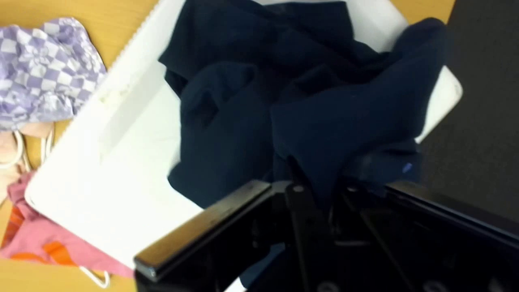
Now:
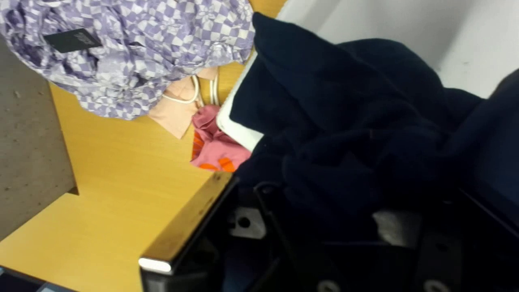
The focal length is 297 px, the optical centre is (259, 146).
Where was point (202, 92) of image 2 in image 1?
[29, 153]
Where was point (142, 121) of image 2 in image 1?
out of view
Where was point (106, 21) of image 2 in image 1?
out of view
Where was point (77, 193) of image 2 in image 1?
out of view
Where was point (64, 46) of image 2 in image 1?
out of view
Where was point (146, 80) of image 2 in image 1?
out of view
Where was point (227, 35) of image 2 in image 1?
[67, 85]
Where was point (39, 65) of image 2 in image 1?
out of view
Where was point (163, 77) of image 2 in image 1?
out of view
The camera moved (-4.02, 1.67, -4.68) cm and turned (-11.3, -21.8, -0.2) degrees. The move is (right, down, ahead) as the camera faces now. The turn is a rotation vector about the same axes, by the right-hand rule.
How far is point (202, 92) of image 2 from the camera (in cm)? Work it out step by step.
Same point in image 1: (29, 153)
Lens distortion: small
Corrected for the turn = (29, 153) rotated by (11.3, 21.8, 0.2) degrees = (173, 97)
Parallax in x = 173 - 202 = -29 px
Pixels from centre = 173 - 259 = -86 px
Depth = (focal length · move right - pixels from centre · move ahead) / parallax = (297 · (-4.02) - (-86) · (-4.68)) / (-29) = (-1193.94 - 402.48) / (-29) = -1596.42 / (-29) = 55.0 cm
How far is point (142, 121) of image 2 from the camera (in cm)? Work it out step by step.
Same point in image 1: out of view, so can't triangulate
Depth ≈ 61.1 cm
